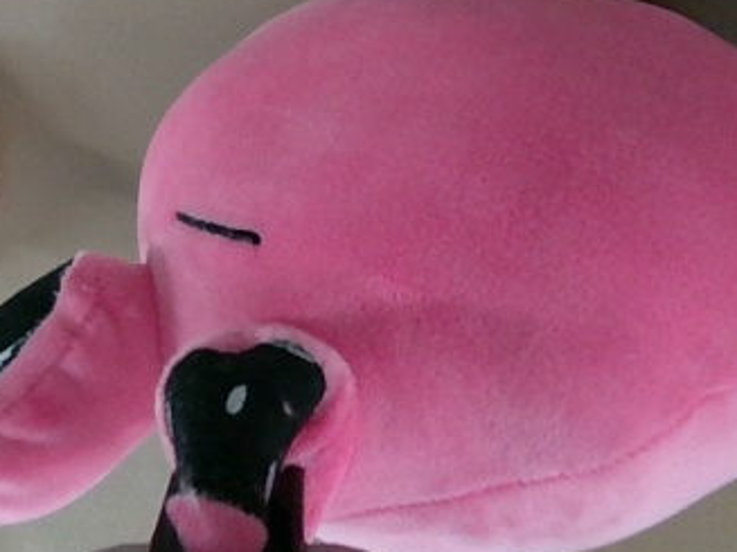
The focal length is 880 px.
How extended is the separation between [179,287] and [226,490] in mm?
75

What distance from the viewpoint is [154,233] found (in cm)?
20.8

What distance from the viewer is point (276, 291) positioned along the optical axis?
0.617 feet

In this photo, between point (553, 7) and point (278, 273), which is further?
point (553, 7)

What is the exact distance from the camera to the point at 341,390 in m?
0.16

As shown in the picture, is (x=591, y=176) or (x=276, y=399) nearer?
(x=276, y=399)

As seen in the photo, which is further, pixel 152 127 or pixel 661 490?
pixel 152 127

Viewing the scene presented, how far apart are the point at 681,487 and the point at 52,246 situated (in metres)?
0.36

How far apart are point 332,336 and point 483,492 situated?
0.04 m

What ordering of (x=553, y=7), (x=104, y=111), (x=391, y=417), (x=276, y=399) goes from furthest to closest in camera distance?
(x=104, y=111) > (x=553, y=7) > (x=391, y=417) > (x=276, y=399)

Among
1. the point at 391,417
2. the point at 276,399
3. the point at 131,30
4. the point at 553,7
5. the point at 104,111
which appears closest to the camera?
the point at 276,399

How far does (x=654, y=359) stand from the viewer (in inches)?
7.14

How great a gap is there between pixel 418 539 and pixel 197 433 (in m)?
0.07

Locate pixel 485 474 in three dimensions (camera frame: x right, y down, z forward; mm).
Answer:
(23, 39, 181)

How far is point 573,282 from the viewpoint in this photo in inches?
7.18

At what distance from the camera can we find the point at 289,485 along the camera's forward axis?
14.9 cm

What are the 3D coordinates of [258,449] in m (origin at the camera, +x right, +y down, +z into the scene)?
(-0.018, 0.028, 0.143)

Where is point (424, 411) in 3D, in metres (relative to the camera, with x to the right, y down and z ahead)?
(0.011, 0.027, 0.180)

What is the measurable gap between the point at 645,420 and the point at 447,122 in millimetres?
74

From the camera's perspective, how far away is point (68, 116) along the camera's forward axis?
1.337 feet

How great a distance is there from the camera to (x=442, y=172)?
0.624 ft

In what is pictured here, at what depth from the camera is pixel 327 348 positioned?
16.6 cm
